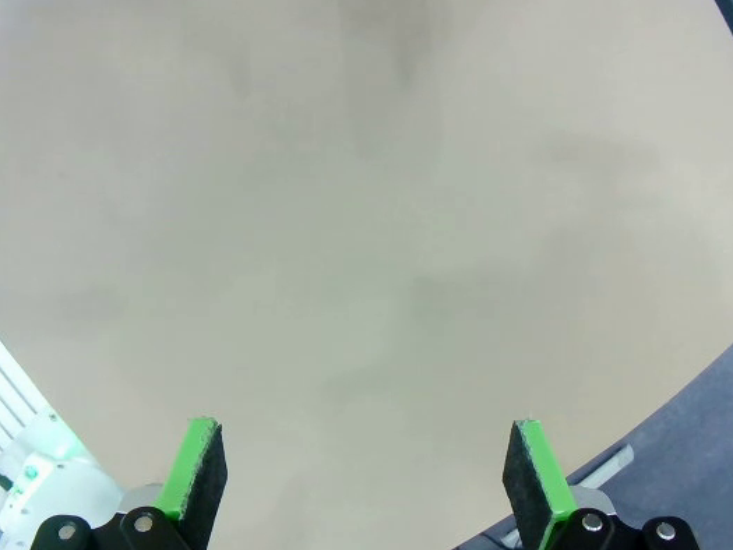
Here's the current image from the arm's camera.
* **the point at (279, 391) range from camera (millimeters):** 327
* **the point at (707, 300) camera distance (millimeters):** 340
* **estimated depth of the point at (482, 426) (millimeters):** 344
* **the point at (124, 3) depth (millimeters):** 267
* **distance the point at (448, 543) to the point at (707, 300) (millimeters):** 288
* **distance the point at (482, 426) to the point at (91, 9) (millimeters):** 396
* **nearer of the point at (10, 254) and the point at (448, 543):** point at (10, 254)
